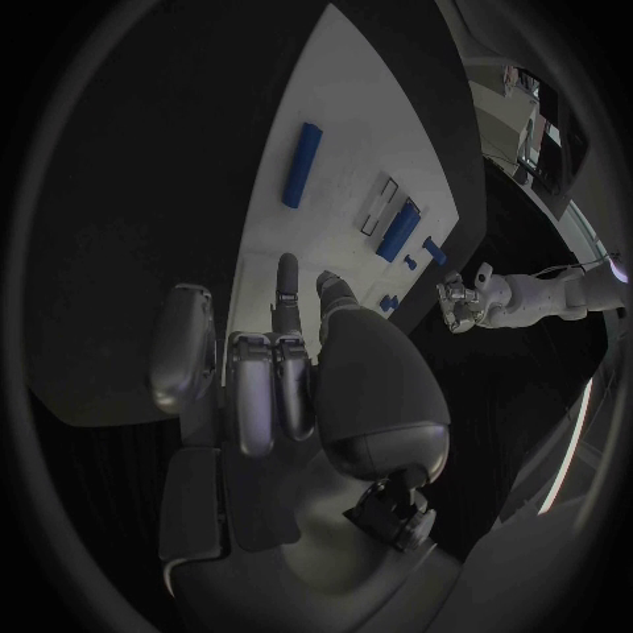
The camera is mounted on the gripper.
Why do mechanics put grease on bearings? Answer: Grease reduces friction and wear so the bearing turns smoothly and lasts longer.
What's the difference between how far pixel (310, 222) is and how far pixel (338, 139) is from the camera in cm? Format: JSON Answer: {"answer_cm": 4.2}
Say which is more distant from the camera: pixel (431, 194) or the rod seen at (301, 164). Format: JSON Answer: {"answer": "pixel (431, 194)"}
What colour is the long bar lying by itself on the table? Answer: Blue
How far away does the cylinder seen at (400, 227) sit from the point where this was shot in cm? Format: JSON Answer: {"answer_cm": 17.9}
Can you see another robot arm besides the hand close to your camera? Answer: Yes, on the right
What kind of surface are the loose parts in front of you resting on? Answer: A pale, flat tabletop
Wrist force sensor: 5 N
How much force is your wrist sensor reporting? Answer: 5 N
